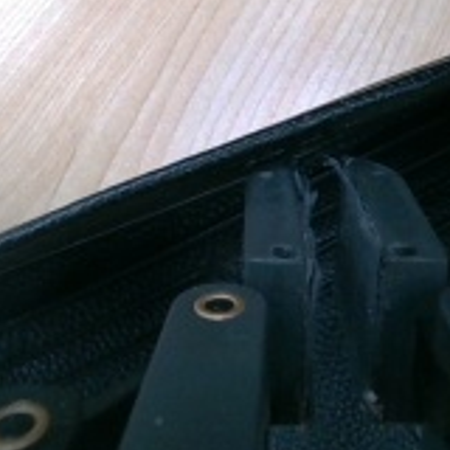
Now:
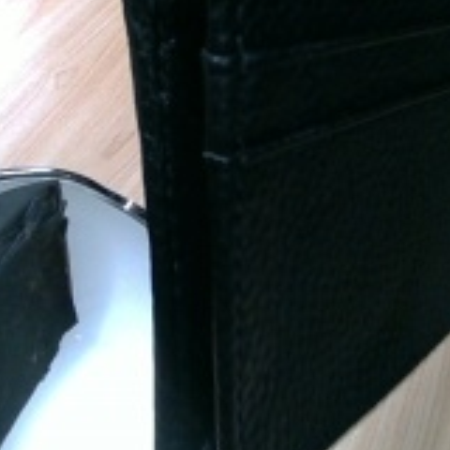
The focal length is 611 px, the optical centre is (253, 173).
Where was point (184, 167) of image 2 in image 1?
moved
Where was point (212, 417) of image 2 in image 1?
moved
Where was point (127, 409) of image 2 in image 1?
out of view
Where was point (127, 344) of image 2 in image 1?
out of view
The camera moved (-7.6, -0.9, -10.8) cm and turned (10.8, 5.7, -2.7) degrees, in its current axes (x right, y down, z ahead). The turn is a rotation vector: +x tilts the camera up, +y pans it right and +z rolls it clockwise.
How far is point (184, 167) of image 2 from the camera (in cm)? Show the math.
Same point in image 1: it moved, so can't triangulate
Estimated depth ≈ 6.4 cm
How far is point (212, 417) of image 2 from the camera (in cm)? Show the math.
Same point in image 1: it moved, so can't triangulate
Estimated depth ≈ 7.7 cm
